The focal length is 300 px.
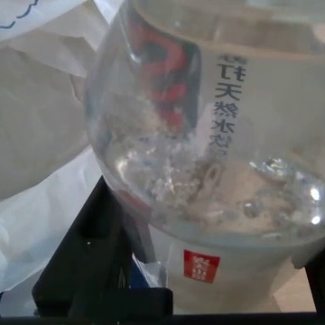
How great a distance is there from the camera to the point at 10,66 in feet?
0.826

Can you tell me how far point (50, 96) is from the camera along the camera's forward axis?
0.265 meters

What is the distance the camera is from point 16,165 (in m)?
0.232

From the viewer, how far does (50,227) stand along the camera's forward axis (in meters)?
0.141

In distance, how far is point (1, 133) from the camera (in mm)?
232

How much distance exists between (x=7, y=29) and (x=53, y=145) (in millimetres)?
93

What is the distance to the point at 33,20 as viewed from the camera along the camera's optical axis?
0.765 ft

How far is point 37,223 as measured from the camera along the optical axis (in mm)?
138

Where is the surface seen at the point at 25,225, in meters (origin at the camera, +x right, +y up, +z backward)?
(-0.060, -0.028, -0.134)

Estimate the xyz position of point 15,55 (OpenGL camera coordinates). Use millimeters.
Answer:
(-123, 90, -255)

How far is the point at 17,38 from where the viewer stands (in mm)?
251
